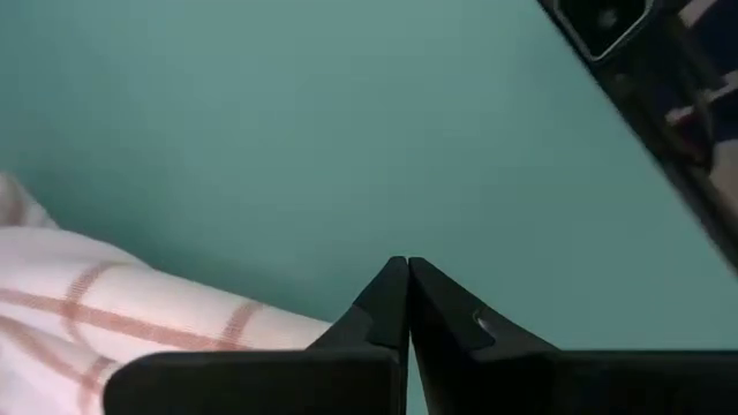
**camera to the towel seen at x=104, y=317 distance pls
Give it in centimetres.**
14

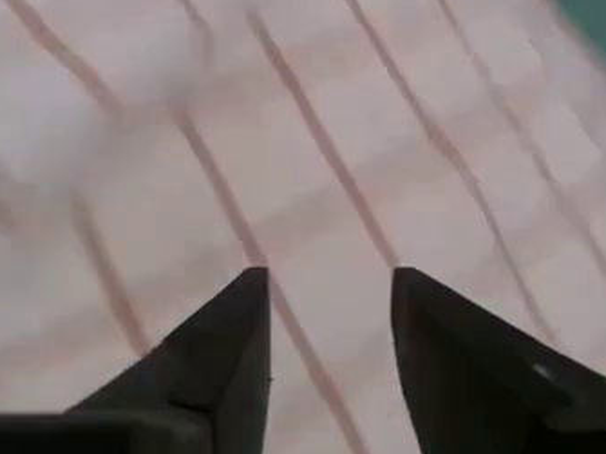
**camera to pixel x=165, y=375 distance pls
Give it in centimetres.**
7

